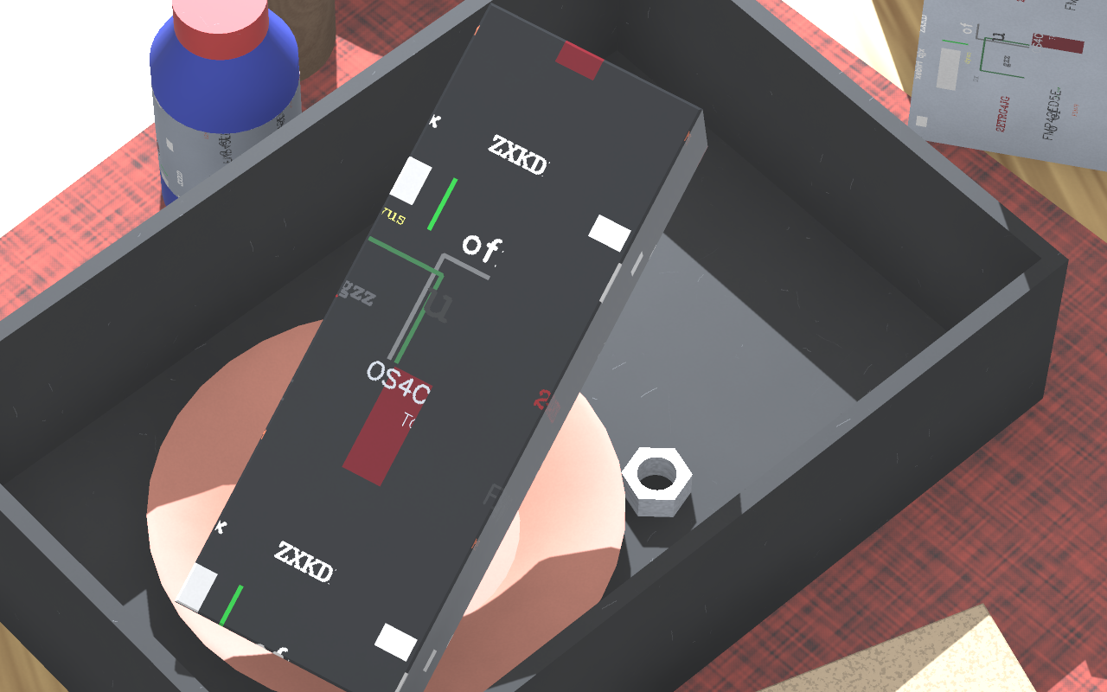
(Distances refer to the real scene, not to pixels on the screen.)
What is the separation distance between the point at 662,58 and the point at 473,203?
213 millimetres

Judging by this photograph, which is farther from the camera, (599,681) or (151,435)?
(151,435)

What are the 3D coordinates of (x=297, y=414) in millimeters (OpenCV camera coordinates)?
(-73, 20, 1262)

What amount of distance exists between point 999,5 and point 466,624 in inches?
10.38

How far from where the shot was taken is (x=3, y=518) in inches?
50.86

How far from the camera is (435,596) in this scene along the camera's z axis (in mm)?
1254

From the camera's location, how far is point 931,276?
1408 millimetres

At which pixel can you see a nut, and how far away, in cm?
(660,466), 138.3 cm

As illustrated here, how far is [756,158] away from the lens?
1453 mm

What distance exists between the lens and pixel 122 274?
1.350 meters

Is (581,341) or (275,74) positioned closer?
(581,341)

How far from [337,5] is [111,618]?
306 millimetres

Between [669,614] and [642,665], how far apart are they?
2.0cm

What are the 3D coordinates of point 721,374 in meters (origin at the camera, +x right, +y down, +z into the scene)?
(0.054, 0.009, 1.410)

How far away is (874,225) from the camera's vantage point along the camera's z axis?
1417mm

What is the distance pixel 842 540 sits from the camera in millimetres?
1364

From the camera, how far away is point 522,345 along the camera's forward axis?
4.136 feet
